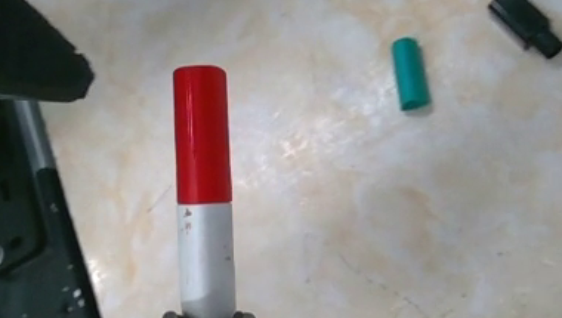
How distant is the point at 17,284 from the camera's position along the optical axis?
0.37 meters

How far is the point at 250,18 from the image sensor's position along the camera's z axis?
343 millimetres

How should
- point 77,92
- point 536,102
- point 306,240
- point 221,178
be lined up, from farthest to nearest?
point 306,240
point 536,102
point 77,92
point 221,178

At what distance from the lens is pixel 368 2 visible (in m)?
0.32

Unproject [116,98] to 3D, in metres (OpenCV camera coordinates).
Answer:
(-0.096, -0.035, 0.371)

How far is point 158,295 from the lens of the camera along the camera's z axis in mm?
328

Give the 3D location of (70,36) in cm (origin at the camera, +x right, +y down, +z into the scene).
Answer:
(-13.1, -7.5, 39.7)

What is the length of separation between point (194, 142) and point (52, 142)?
0.890 feet

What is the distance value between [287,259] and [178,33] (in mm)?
144

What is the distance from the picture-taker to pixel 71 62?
0.590 ft

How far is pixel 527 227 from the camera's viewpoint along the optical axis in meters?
0.26

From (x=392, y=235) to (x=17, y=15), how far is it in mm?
179

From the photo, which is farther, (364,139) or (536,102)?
(364,139)

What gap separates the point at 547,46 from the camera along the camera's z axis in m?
0.27

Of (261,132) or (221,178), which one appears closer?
(221,178)

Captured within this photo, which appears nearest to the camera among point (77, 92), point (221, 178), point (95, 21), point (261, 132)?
point (221, 178)

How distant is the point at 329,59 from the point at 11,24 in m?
0.17

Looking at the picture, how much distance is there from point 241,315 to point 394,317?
0.15m

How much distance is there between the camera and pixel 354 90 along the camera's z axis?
30.9 centimetres

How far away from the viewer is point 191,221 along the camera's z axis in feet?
0.46

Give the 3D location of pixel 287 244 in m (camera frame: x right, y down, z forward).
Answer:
(0.003, 0.041, 0.305)

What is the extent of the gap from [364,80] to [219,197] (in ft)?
0.59

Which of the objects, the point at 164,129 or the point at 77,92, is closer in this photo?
the point at 77,92
